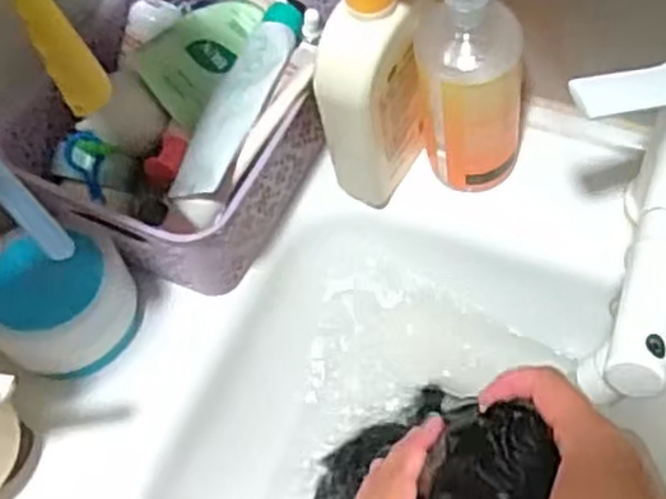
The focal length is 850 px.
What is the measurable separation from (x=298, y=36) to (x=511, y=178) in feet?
0.628

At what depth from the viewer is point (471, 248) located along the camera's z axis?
0.654 metres

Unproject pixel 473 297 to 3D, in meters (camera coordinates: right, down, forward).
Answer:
(0.110, 0.037, 0.658)

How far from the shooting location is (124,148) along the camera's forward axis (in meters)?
0.587

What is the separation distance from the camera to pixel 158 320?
605mm

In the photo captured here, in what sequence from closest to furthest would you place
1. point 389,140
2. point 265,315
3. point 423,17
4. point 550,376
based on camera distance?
point 550,376
point 423,17
point 389,140
point 265,315

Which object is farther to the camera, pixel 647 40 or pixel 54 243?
pixel 647 40

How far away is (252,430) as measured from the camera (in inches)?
24.59

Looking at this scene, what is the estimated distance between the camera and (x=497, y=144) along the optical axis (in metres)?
0.584

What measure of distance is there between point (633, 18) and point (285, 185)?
276mm

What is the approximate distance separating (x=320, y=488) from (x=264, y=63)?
11.97 inches

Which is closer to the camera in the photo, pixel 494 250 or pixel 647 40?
pixel 647 40

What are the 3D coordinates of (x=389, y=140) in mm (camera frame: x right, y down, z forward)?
(40, -76, 580)

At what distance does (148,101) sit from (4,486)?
25.2 centimetres

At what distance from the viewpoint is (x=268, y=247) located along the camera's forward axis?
631mm

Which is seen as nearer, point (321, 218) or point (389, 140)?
point (389, 140)

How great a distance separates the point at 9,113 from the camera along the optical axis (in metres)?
0.565

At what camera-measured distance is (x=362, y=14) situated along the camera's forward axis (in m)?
0.502

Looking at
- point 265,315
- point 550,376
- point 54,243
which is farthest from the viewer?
point 265,315

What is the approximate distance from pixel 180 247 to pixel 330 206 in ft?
0.488

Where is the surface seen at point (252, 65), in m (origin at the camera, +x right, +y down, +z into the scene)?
(-0.054, -0.127, 0.589)

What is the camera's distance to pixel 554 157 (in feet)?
2.048

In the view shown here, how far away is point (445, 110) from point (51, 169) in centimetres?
26.9
